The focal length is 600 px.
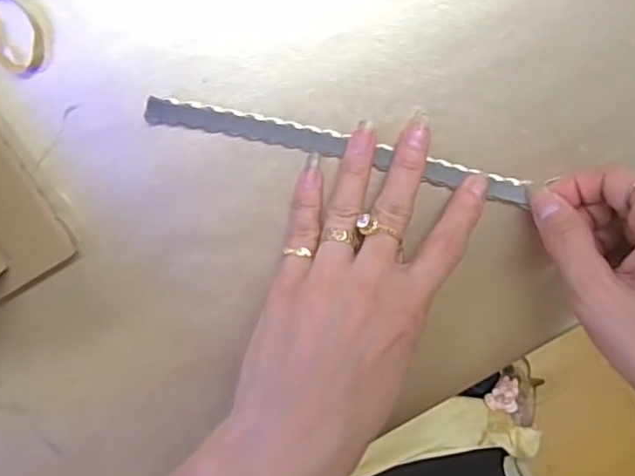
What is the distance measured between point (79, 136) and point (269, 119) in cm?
8.7

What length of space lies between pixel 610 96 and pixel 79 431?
311mm

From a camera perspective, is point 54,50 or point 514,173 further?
point 514,173

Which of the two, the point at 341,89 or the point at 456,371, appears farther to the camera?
the point at 456,371

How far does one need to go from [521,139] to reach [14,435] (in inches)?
11.21

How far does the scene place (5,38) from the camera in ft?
0.865

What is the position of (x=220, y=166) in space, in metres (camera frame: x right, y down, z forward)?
(-0.046, -0.035, 0.287)

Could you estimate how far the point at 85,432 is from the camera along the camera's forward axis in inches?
12.47

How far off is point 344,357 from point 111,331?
0.398ft

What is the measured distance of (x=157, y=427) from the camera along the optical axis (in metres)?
0.318

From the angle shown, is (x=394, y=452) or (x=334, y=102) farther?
(x=394, y=452)

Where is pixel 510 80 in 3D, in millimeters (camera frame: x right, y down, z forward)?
(96, -78, 287)

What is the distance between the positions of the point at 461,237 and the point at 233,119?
0.391 ft

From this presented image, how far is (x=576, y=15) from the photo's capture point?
280 mm

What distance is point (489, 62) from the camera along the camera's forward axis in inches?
11.17

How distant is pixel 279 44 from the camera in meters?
0.277

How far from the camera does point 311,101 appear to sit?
282mm

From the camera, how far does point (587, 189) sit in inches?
11.04

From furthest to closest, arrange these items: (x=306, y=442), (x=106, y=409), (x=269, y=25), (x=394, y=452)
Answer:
(x=394, y=452) > (x=106, y=409) > (x=269, y=25) > (x=306, y=442)

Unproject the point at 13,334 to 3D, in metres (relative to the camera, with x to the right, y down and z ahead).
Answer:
(-0.140, 0.043, 0.297)

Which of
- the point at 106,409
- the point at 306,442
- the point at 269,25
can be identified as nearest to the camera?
the point at 306,442

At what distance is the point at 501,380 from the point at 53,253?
10.26 inches

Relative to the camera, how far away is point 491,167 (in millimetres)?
298
